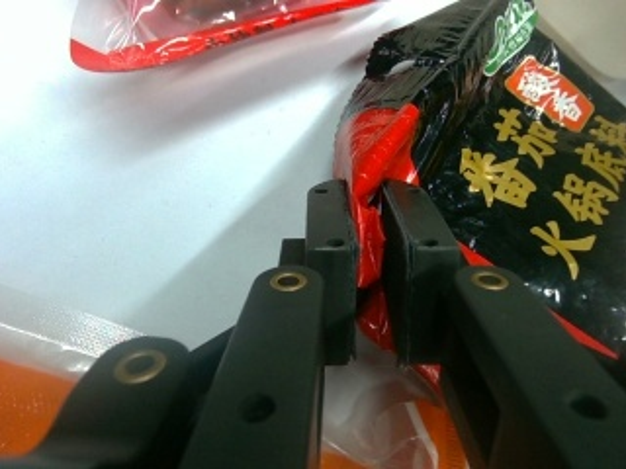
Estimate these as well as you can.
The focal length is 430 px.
Is the camera closer to point (184, 368) than to point (139, 137)? Return a boolean.
=> true
At what distance from the camera does point (370, 436) appear?
=> roughly 10.5 centimetres
distance from camera to point (423, 305)?
=> roughly 7.5 centimetres
How far is point (139, 137) from point (423, 305)?
=> roughly 8.8 centimetres
I'd like to know the distance between point (507, 161) and point (122, 118).
=> roughly 11.1 centimetres
How far is it from point (370, 436) over to point (353, 411)?
=> roughly 0.7 centimetres
Depth to point (507, 161), please.
=> roughly 12.5 centimetres
